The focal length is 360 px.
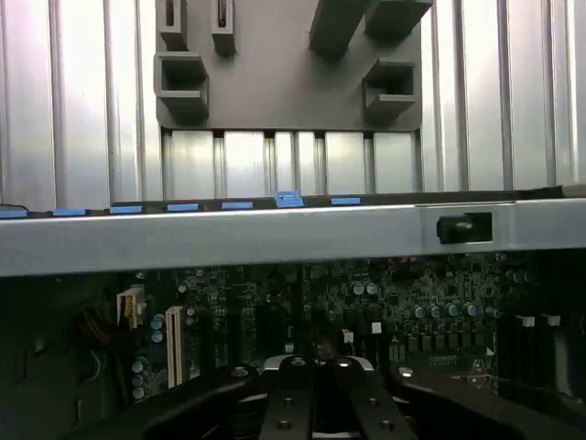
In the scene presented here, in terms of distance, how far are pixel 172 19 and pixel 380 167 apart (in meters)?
0.191

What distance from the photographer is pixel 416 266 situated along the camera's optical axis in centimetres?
27.0

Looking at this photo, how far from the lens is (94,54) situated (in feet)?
0.897

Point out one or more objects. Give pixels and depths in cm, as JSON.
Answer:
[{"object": "board", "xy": [385, 302], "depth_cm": 27.0}]

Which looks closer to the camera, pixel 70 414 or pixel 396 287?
pixel 70 414

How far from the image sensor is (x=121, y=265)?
0.110 meters

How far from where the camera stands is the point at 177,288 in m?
0.257

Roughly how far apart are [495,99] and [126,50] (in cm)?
30.1

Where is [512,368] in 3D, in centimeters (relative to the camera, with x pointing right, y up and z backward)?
(17.1, -11.2, -27.6)

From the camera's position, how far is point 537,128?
11.91 inches

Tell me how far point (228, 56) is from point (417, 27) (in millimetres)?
156

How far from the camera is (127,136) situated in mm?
275

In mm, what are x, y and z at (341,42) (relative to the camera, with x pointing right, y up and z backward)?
(38, 138, -272)

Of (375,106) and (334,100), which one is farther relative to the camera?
(334,100)

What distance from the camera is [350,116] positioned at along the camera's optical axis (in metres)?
0.286

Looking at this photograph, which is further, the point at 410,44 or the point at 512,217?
the point at 410,44

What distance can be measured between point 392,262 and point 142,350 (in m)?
0.192

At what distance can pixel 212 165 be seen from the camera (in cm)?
28.0
